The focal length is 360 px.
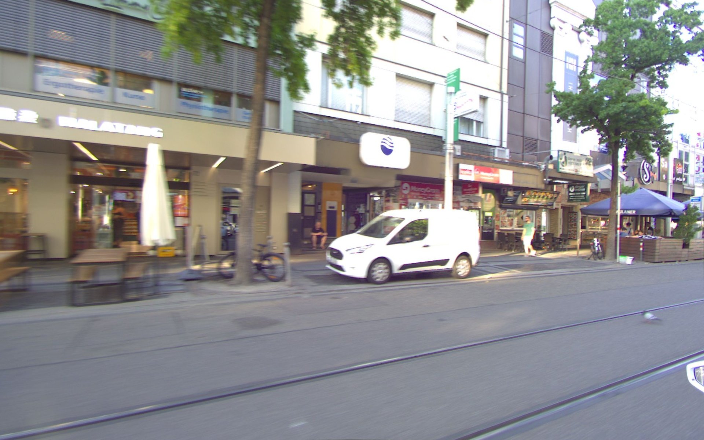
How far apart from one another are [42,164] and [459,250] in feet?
38.1

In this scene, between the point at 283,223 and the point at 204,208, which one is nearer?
the point at 204,208

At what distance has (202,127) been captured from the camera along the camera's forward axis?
9261 mm

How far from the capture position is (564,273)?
11.0 metres

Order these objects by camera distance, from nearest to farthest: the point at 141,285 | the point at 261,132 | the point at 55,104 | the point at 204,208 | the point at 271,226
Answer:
the point at 141,285 → the point at 55,104 → the point at 261,132 → the point at 204,208 → the point at 271,226

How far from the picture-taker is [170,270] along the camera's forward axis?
8.96 m

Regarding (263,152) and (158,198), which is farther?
(263,152)

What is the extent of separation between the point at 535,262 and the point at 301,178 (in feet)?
32.8

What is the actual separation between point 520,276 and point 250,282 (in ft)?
24.0

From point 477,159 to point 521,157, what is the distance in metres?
6.53

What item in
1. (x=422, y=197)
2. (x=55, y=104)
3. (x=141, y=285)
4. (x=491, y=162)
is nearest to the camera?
(x=141, y=285)

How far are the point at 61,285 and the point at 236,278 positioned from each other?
3.33m

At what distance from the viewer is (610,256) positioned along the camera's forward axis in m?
15.7

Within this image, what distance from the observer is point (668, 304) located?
22.9 ft

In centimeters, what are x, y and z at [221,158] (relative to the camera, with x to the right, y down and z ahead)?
(-441, -205, 1197)

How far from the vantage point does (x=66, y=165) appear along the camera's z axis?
10556mm

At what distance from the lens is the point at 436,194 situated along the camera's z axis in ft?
54.2

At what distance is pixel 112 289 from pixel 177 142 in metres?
3.77

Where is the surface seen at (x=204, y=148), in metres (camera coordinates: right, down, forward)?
(-3.88, -1.85, 9.32)

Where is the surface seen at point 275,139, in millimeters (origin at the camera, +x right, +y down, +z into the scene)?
(-2228, -2262, 10180)

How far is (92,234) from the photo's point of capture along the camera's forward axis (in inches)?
438

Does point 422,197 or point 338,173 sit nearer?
point 338,173

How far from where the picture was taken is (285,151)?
10.3 metres
